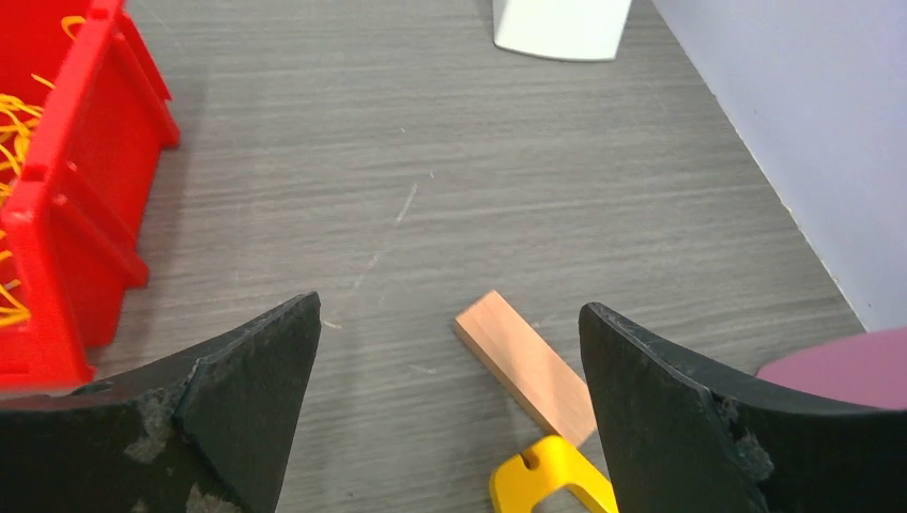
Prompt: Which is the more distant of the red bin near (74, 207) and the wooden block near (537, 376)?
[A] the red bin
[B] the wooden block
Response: B

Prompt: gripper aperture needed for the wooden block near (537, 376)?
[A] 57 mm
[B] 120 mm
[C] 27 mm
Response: C

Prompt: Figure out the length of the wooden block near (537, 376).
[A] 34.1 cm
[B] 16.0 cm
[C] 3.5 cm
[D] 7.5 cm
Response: D

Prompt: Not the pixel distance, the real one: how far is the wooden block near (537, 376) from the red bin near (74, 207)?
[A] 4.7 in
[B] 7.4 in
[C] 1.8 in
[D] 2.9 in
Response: B

